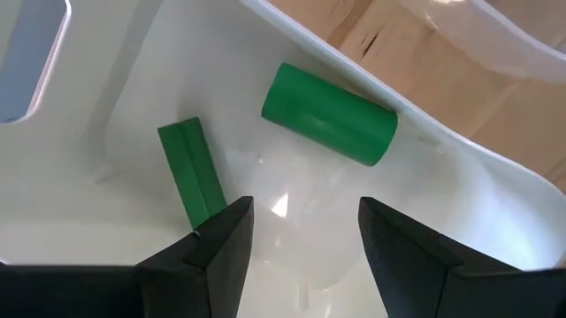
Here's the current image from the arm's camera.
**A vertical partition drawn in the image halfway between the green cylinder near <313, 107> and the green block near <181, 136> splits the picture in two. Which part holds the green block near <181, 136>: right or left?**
left

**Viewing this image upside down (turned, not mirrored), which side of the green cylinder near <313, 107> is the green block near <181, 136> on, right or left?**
right

